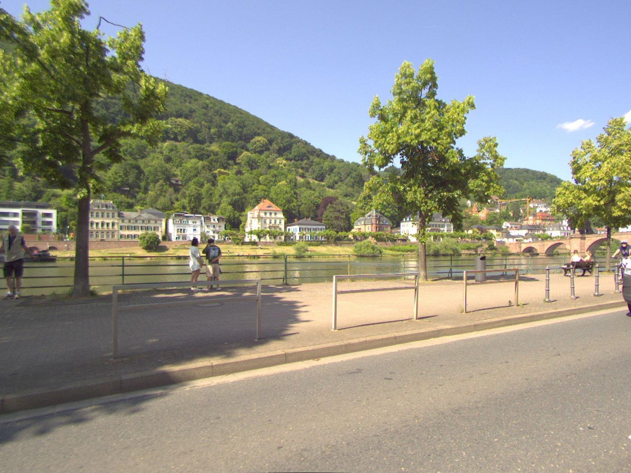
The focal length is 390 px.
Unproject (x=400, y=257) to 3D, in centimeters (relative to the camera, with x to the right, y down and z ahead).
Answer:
(357, 85, 1640)

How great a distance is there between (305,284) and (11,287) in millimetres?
8586

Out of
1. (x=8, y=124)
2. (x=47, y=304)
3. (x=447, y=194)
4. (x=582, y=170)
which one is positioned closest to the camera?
(x=47, y=304)

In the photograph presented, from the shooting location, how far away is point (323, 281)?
14.8m

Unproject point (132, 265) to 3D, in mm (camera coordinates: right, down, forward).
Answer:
(-5543, 857, 11681)

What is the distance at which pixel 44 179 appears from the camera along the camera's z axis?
34.1 ft

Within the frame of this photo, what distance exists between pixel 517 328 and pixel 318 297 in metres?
4.91

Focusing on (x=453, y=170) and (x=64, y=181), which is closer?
(x=64, y=181)

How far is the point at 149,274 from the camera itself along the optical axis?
469 inches

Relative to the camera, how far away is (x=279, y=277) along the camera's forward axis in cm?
1393

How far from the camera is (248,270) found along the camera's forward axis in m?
13.4

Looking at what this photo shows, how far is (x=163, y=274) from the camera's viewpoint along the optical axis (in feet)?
39.5

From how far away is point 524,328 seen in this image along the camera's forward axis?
296 inches

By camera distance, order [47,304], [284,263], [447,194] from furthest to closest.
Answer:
[447,194] > [284,263] > [47,304]

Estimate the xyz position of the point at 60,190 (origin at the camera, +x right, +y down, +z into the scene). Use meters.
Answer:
(-6.93, -1.21, 10.43)

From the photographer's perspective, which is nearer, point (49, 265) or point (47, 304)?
point (47, 304)

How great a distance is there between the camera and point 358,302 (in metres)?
9.73

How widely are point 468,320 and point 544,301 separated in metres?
3.99

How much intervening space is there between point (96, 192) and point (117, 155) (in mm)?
1391

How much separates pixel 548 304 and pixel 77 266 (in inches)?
475

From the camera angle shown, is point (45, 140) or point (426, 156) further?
point (426, 156)

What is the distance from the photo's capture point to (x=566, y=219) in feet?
75.8

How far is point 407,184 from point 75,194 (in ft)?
37.6
